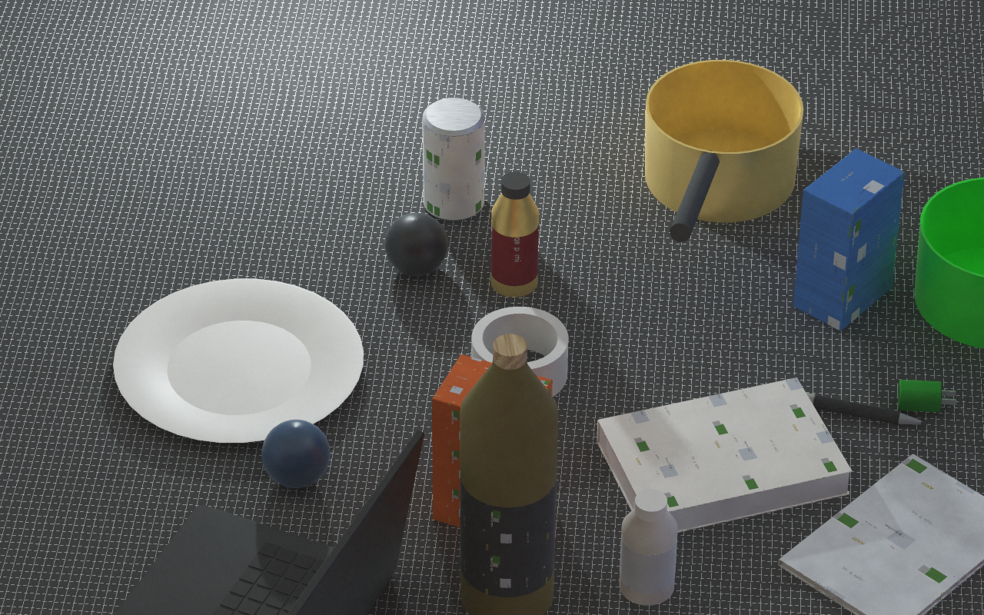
* **depth of the spot at (407, 259) (cm):** 337
* **depth of the marker at (862, 410) (cm):** 323
* **camera depth of the can at (453, 159) (cm):** 342
* **real distance the marker at (862, 410) to the pot at (721, 142) (cm):** 47
* **the ball at (416, 244) to the spot at (881, 281) dist (cm):** 49
* **depth at the pot at (721, 142) (cm):** 358
